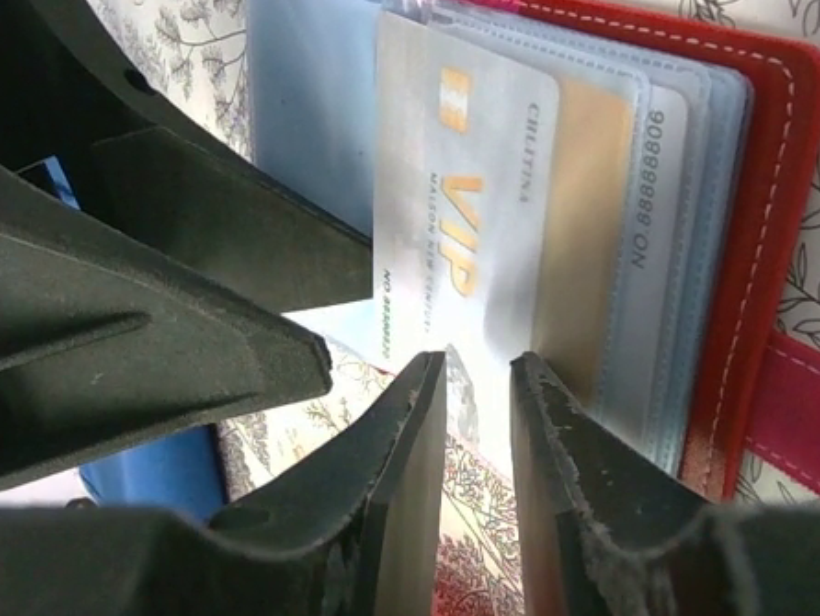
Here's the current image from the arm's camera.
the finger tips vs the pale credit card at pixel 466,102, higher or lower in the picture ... lower
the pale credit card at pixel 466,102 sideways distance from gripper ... 0.2 cm left
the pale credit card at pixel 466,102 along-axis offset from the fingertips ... 3.4 cm
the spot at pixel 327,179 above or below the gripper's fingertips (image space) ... above
